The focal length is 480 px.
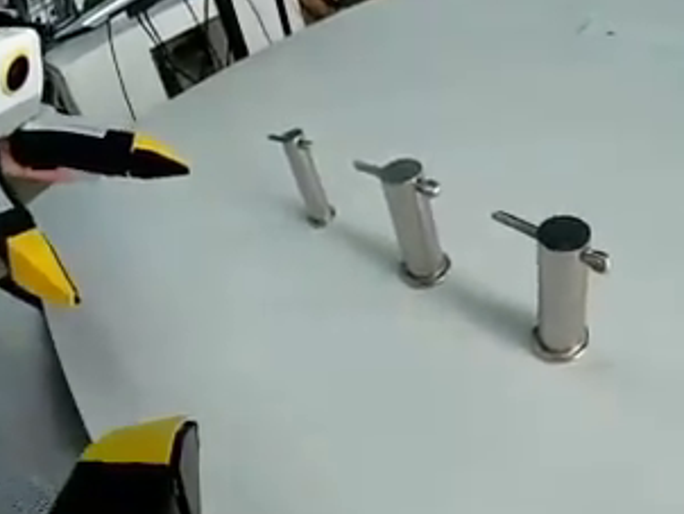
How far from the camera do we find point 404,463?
0.584ft

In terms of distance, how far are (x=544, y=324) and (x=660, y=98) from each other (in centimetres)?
26.3

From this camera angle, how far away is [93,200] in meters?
0.46

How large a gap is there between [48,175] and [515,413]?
1.102ft

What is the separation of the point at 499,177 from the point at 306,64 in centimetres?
36.8

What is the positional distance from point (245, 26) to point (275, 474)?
2150 mm

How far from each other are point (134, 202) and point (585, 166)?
381mm

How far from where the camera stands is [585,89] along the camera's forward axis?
34.8 cm

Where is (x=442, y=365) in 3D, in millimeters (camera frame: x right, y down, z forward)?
(43, 49, 207)

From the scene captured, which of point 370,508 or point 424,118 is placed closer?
point 370,508

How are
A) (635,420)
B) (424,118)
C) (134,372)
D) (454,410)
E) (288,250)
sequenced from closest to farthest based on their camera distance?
(635,420) < (454,410) < (134,372) < (288,250) < (424,118)

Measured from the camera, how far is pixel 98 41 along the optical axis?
1807mm

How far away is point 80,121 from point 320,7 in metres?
2.14

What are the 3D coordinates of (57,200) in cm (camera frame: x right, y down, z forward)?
(-34.3, -5.8, 49.9)

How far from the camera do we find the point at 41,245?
211 mm

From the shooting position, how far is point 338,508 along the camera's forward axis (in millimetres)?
172

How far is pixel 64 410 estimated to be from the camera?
276mm

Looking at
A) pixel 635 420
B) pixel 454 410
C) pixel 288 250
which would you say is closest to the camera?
pixel 635 420

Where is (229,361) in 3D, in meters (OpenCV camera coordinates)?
(-0.060, 0.055, 0.247)

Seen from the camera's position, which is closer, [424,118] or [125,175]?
[125,175]

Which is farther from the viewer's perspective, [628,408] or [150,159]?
[150,159]

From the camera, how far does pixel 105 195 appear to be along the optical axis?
457 millimetres

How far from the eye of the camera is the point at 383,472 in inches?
7.01
